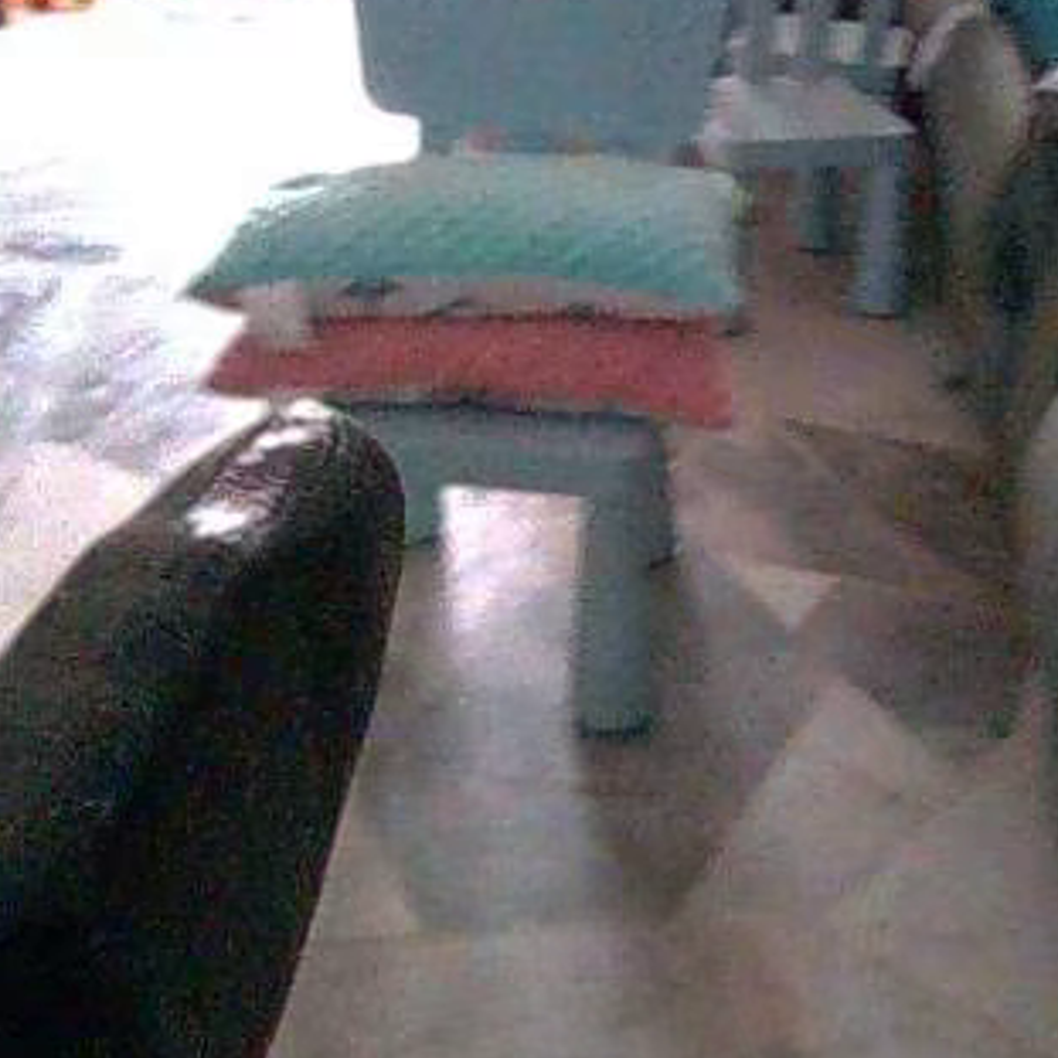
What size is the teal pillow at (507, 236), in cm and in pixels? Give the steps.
Real size ≈ 40.9 cm
Opposite edges: (233, 236), (736, 236)
Apparent size = 736 - 233 = 503 px
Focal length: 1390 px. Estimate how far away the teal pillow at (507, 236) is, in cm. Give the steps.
Depth = focal length × real size / apparent size = 1390 × 40.9 / 503 = 113.0 cm
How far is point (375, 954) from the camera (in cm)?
103.6
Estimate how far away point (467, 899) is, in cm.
108.6
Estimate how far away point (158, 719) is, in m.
0.065
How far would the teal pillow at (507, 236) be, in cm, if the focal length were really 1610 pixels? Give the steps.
Depth = focal length × real size / apparent size = 1610 × 40.9 / 503 = 130.9 cm
